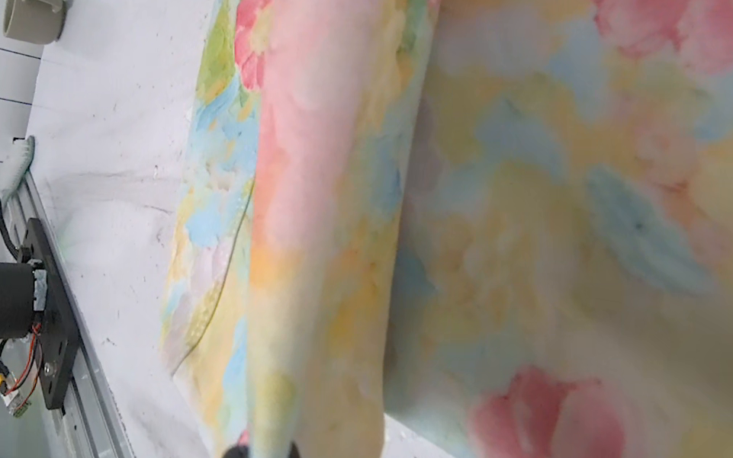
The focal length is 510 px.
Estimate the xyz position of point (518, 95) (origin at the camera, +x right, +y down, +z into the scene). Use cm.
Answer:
(3.6, -3.2, 13.5)

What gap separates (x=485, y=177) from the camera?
0.455 ft

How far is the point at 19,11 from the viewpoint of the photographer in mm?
445

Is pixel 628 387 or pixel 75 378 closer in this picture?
pixel 628 387

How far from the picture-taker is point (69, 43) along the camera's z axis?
459 millimetres

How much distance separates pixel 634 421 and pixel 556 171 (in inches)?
2.00

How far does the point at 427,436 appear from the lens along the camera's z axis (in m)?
0.148

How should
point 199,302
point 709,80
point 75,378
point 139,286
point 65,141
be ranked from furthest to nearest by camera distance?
point 65,141 > point 75,378 > point 139,286 > point 199,302 > point 709,80

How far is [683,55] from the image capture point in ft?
0.384

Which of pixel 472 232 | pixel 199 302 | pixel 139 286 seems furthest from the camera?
pixel 139 286

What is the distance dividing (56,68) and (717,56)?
0.564 m

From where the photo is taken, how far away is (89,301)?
35.2cm

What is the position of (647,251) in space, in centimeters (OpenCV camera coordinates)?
(5.5, 0.3, 12.0)

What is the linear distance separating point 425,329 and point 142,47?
0.285 m

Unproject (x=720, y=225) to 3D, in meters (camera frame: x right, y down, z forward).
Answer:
(0.064, -0.001, 0.113)

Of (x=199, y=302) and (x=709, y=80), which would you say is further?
(x=199, y=302)

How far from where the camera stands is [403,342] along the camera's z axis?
147 millimetres

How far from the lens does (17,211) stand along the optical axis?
1.797 feet

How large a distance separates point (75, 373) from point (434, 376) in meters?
0.331

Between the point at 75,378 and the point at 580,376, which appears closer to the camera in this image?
the point at 580,376

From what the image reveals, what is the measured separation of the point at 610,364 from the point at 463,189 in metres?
0.047

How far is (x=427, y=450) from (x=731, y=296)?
3.16 inches

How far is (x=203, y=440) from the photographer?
22.6cm
